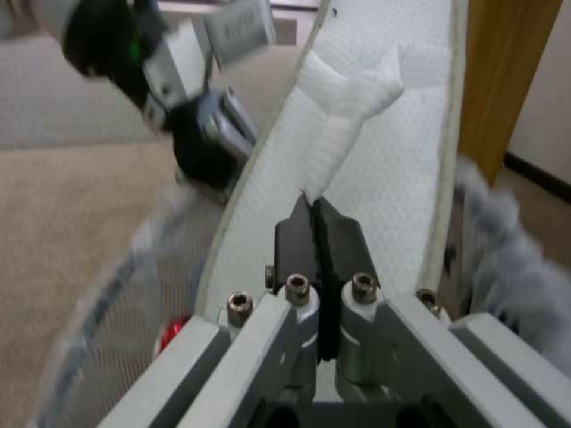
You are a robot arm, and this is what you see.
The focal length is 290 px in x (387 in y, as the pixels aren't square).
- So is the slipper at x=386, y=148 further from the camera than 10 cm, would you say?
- yes
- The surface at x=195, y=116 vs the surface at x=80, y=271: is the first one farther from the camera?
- no
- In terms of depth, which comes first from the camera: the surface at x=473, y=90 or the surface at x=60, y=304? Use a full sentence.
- Measured from the camera, the closer of the surface at x=473, y=90 and the surface at x=60, y=304 is the surface at x=60, y=304.
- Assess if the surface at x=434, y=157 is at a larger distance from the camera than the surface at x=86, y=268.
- no
